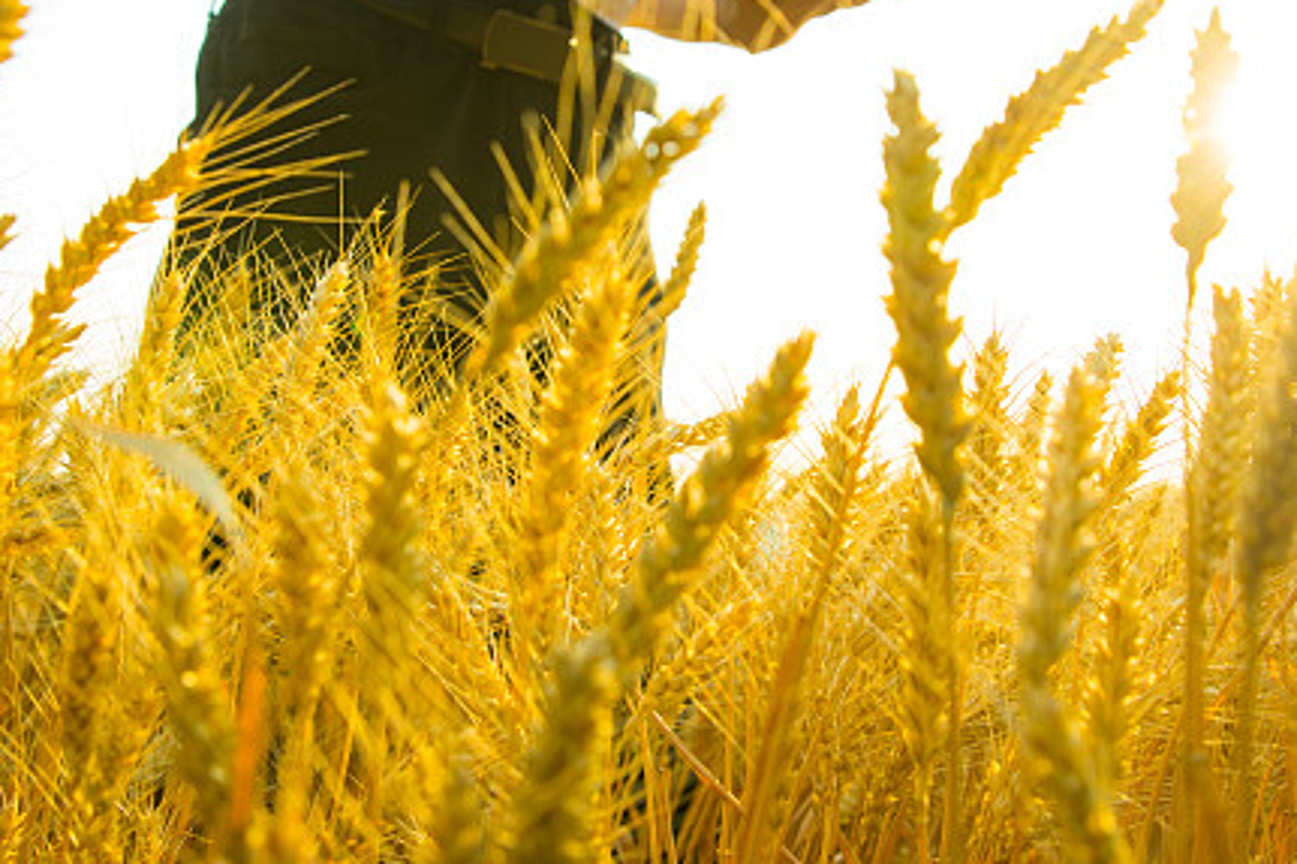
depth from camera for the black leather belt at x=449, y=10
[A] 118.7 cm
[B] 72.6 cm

[A] 118.7 cm

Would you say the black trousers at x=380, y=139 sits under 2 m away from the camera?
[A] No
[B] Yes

[B] Yes

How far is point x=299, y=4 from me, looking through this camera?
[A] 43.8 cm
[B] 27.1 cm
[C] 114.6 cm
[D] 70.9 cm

[C] 114.6 cm

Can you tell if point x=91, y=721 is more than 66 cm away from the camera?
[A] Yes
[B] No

[B] No

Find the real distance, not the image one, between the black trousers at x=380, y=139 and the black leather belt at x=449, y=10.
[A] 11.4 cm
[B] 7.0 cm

[A] 11.4 cm

